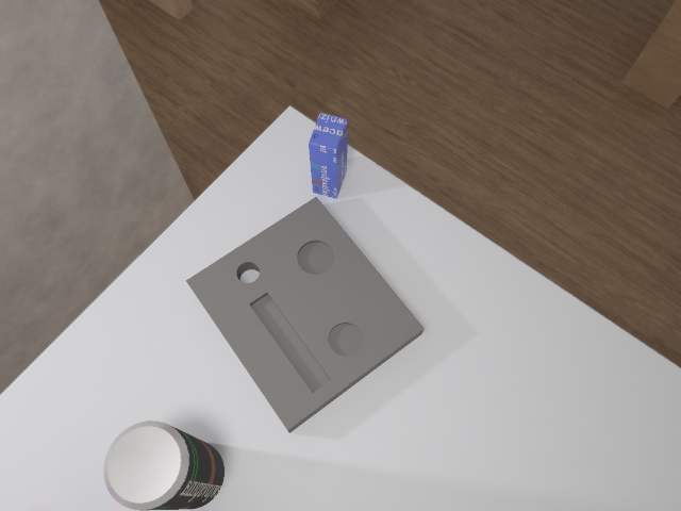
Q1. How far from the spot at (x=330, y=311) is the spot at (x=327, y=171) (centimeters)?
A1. 12.8

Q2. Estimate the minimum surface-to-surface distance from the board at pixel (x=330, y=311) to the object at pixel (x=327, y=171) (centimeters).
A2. 1.2

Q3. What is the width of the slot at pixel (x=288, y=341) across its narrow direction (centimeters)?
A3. 1.9

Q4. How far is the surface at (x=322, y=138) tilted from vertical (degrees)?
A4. 90

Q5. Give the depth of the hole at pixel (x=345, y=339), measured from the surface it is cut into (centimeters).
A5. 0.4

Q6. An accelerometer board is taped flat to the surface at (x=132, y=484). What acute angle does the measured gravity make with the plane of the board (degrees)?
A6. 90

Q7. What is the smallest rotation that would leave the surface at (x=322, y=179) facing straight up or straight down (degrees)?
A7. 90

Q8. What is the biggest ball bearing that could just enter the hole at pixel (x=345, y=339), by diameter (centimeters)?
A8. 3.0

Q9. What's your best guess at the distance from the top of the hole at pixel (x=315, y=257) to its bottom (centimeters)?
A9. 0.5

